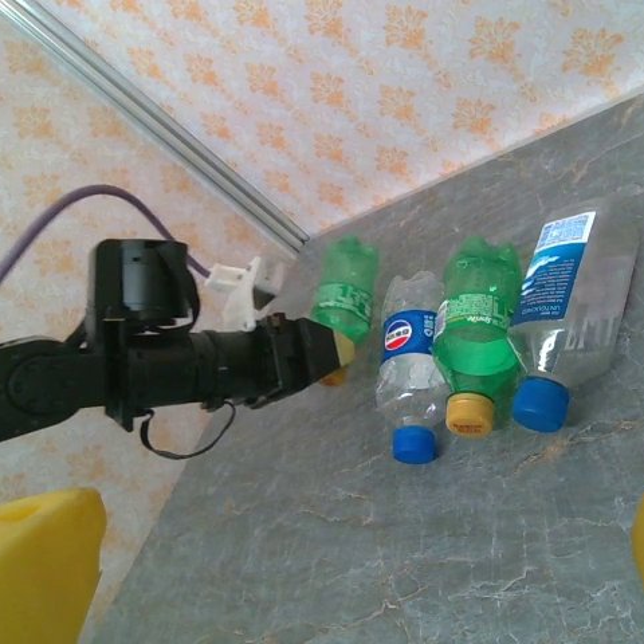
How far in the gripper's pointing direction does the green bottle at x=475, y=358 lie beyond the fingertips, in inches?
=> Roughly 9.3 in.
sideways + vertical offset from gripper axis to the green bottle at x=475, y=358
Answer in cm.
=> 7.1 cm right / 10.6 cm down.
